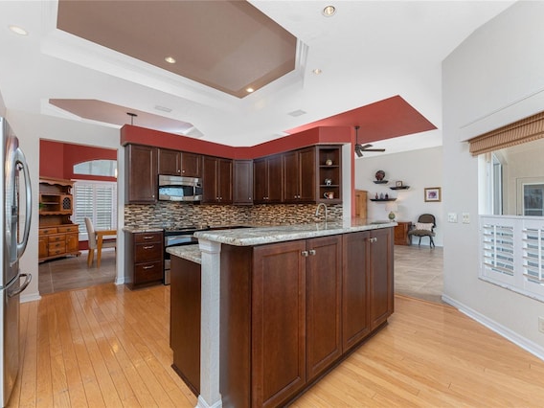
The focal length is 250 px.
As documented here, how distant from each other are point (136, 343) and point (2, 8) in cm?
310

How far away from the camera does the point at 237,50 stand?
3196 mm

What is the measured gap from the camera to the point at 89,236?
216 inches

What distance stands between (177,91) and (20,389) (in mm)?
3715

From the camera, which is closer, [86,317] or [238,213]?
[86,317]

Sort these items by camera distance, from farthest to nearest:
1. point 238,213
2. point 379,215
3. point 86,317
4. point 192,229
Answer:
point 379,215 > point 238,213 > point 192,229 > point 86,317

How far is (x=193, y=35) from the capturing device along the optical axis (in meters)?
2.94

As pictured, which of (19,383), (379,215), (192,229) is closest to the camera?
(19,383)

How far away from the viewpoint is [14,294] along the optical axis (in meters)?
1.77

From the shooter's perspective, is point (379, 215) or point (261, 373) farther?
point (379, 215)

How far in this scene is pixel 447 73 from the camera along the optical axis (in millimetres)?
2977

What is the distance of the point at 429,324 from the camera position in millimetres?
2501

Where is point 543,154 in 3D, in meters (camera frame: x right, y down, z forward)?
(2.26, -0.41, 1.97)

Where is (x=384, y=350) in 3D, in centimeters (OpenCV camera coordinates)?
(95, 123, 207)

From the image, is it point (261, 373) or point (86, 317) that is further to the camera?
point (86, 317)

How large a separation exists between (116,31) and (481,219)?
4412 millimetres

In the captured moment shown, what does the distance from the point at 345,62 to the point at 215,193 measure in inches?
129

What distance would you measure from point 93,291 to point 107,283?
44 cm

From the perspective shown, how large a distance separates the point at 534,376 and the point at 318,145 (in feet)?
11.8

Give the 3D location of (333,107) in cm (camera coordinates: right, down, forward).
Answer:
(109, -168, 435)

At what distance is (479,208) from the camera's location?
8.39 feet

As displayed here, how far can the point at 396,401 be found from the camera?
152 centimetres

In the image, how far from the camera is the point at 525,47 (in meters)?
2.03
